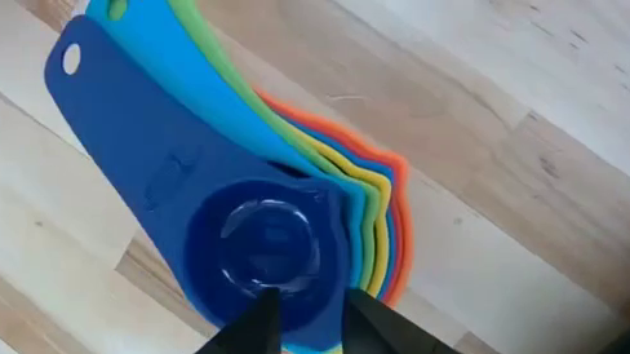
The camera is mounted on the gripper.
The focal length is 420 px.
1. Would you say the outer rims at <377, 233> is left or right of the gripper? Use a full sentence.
The outer rims at <377, 233> is positioned to the gripper's right.
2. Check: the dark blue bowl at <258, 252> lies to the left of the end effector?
Yes
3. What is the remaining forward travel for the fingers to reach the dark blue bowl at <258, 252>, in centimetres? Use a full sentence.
For the fingertips to be even with the dark blue bowl at <258, 252>, the arm must advance 2.1 centimetres.
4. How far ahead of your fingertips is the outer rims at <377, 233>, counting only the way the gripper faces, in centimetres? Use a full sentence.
Counting only the direction the gripper points, the outer rims at <377, 233> is ahead of the jaw tips by 1.3 centimetres.
